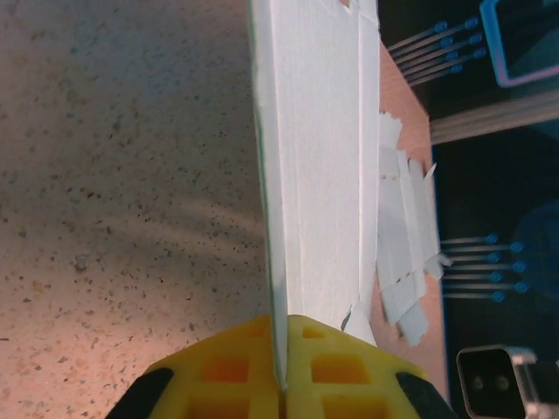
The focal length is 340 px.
sensor-to-surface at (206,21) distance = 23.9cm
shallower of the surface at (203,113) and the surface at (148,253) = the surface at (148,253)
deeper object, the surface at (488,159) vs the surface at (12,170) = the surface at (488,159)
the surface at (180,151) z-depth = 20.7cm
